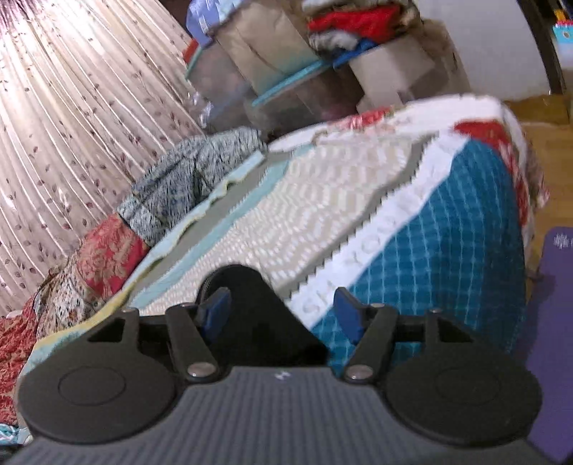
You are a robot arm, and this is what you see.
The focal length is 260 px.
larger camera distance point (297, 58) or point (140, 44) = point (140, 44)
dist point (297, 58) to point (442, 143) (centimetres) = 52
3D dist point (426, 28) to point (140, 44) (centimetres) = 149
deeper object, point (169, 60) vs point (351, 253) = point (169, 60)
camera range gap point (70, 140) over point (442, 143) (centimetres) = 79
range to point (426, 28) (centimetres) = 41
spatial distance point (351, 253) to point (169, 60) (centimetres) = 158
